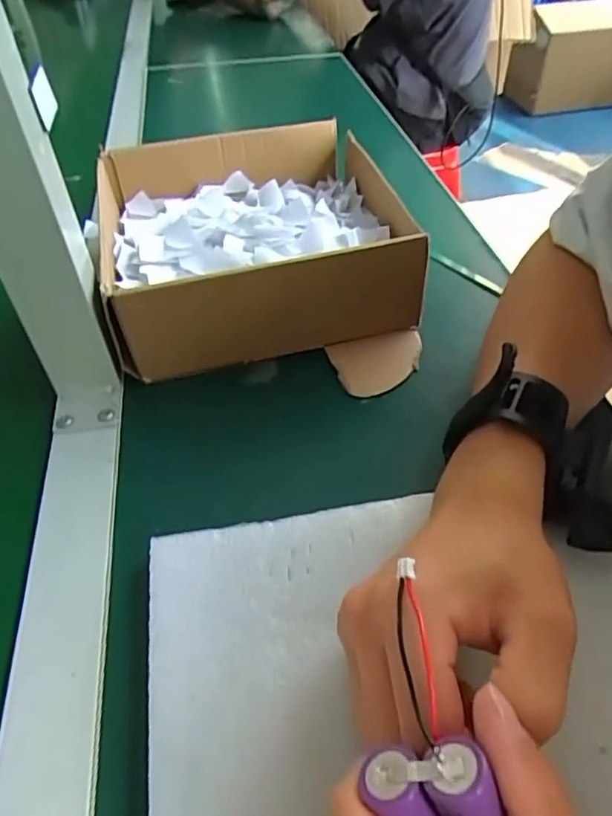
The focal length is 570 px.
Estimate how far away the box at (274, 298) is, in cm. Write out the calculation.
Endpoints: (99, 259), (428, 259)
Real span ≈ 24.9 cm
Apparent span = 428 − 99 = 329 px
Depth = focal length × real span / apparent span = 570 × 24.9 / 329 = 43.1 cm
